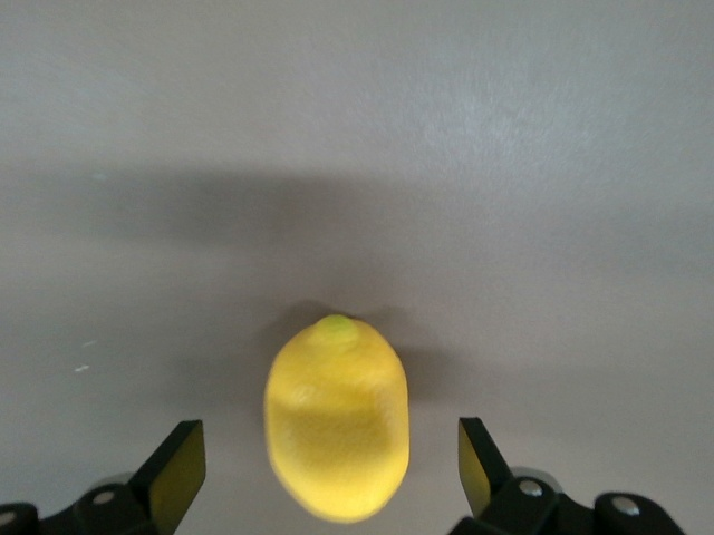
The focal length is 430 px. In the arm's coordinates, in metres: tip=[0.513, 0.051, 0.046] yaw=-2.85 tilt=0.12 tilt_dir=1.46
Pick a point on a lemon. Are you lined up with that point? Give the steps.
Lemon: pixel (337, 418)
Spot straight below the gripper: (331, 426)
Error right in the image ≈ 0.002 m
Error up in the image ≈ 0.004 m
Image right, in the arm's axes = (cos(yaw), sin(yaw)) = (cos(-2.85), sin(-2.85)) = (-0.958, -0.287)
Image up, in the arm's axes = (-sin(yaw), cos(yaw)) = (0.287, -0.958)
Move = error right * image right + error up * image up = 0.002 * (-0.958, -0.287) + 0.004 * (0.287, -0.958) = (-0.001, -0.004) m
New position = tip + move = (0.513, 0.051) + (-0.001, -0.004) = (0.512, 0.047) m
Distance to move = sqrt((-0.001)^2 + (-0.004)^2) = 0.004 m
Lined up (within 0.02 m)? 0.004 < 0.02, so yes
